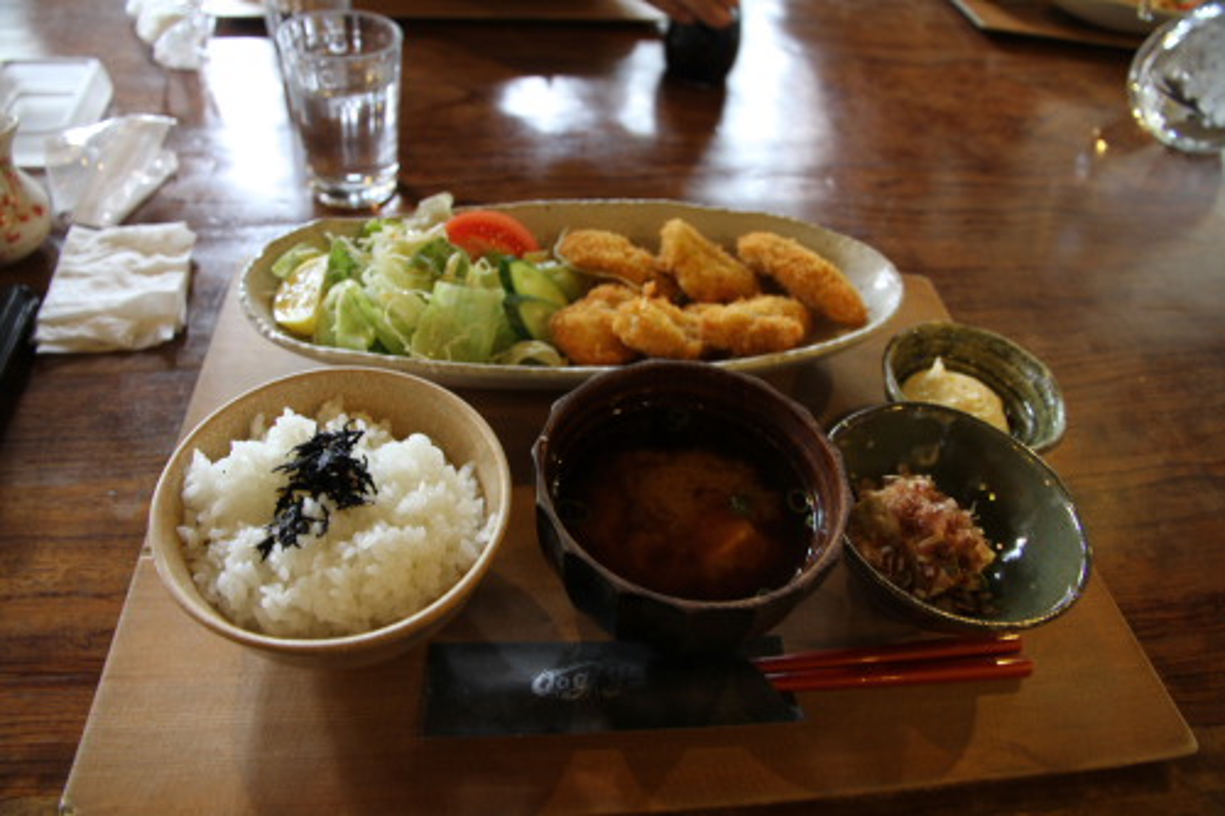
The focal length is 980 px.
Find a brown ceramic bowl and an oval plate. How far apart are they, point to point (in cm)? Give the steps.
Brown ceramic bowl: pixel (403, 420), depth: about 35.9 cm
Oval plate: pixel (591, 216), depth: about 47.7 cm
Gap in the image plane: about 11.8 cm
Depth gap = 47.7 - 35.9 = 11.8 cm
Distance = sqrt(gap in the image plane^2 + depth gap^2) = sqrt(11.8^2 + 11.8^2) = 16.7 cm
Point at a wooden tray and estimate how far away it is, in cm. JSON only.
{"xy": [378, 748], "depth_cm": 30.6}
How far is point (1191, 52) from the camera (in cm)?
62.8
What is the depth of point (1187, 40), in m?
0.62
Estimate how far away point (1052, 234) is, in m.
0.58
